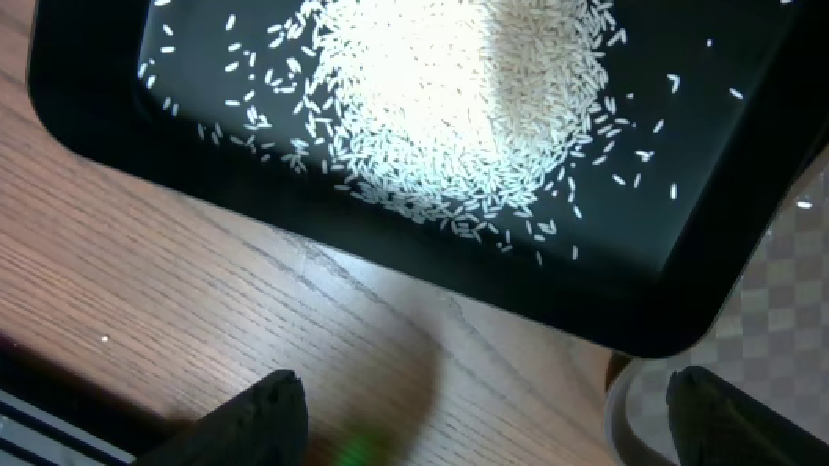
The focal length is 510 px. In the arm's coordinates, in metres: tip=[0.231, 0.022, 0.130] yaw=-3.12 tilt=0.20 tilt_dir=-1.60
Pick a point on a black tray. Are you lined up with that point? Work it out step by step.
Black tray: pixel (638, 295)
Going straight down, the gripper lands at: (477, 214)
Offset right in the picture ≈ 0.075 m
Offset up in the picture ≈ -0.038 m
Picture right, in the arm's axes = (cos(yaw), sin(yaw)) = (cos(-3.12), sin(-3.12)) = (-1.000, -0.022)
Picture up, in the arm's axes = (-sin(yaw), cos(yaw)) = (0.022, -1.000)
Move = offset right × picture right + offset up × picture up = 0.075 × (-1.000, -0.022) + (-0.038) × (0.022, -1.000) = (-0.076, 0.036) m
New position = tip + move = (0.231, 0.022) + (-0.076, 0.036) = (0.155, 0.058) m
Length of the move = √((-0.076)² + 0.036²) = 0.084 m
Lined up (within 0.02 m)? 0.084 ≥ 0.02, so no
